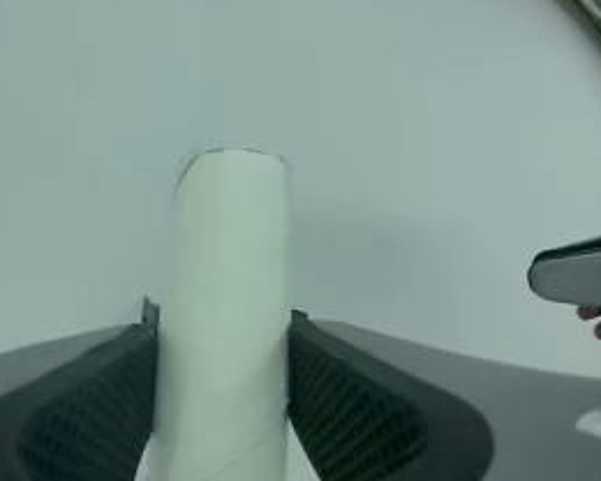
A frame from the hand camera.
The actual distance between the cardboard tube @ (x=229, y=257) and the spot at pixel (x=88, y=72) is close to 39.3 cm.
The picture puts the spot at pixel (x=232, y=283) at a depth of 11.0 cm.
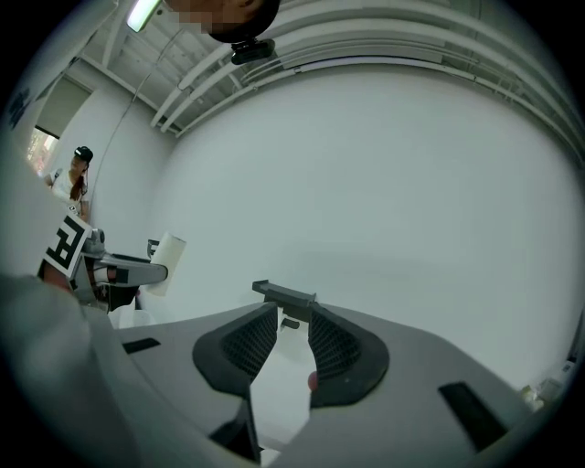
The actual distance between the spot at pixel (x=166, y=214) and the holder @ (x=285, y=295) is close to 123.1 cm.
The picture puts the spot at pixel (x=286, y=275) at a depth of 42.7 cm.
